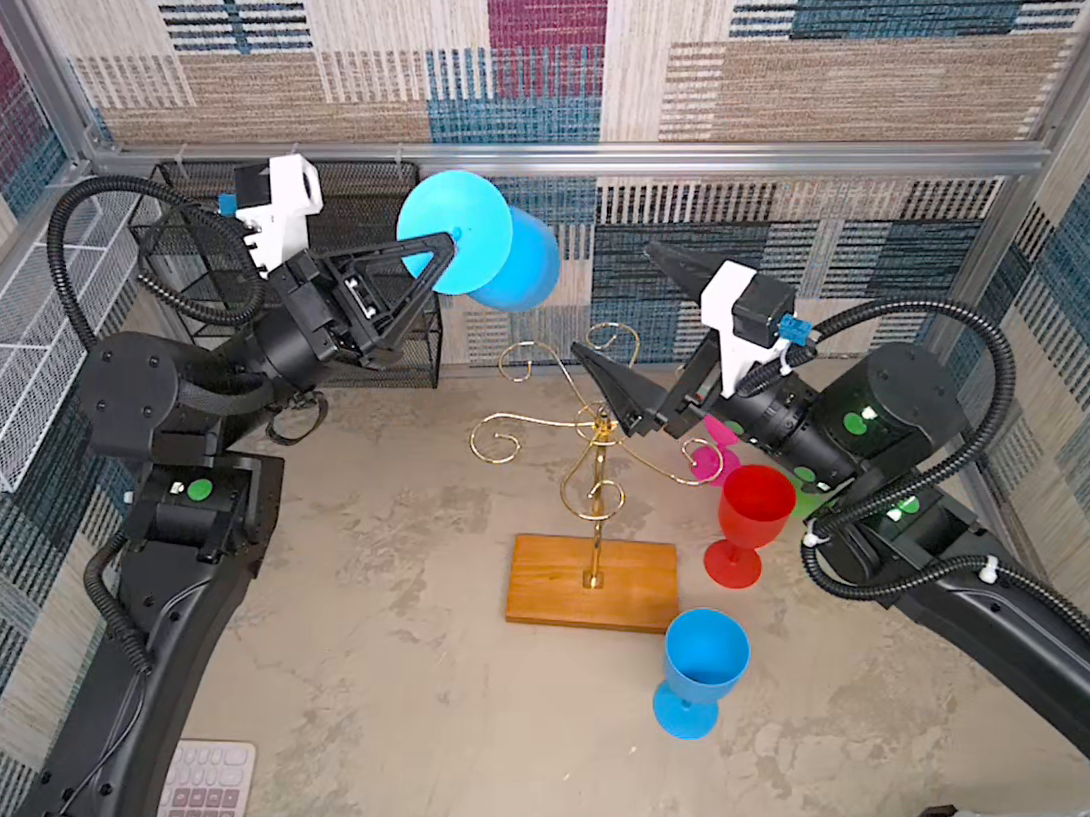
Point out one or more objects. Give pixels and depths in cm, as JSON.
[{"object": "red wine glass", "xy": [754, 513], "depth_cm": 85.4}]
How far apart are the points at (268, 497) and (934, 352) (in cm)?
111.0
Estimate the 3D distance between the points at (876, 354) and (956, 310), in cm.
5.5
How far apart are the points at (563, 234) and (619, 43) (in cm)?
27.2
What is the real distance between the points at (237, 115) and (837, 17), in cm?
71.0
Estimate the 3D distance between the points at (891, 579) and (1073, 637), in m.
0.101
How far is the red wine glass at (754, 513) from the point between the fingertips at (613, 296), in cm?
40.7
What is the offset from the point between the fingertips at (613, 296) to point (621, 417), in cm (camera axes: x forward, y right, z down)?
-0.1, 0.6, 8.7
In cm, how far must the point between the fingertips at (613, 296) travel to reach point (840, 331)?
16.5
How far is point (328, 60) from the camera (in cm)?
87.4
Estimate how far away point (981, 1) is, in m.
0.839
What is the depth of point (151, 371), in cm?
40.1
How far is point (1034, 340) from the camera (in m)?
1.009
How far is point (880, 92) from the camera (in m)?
0.922
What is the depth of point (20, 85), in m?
0.848
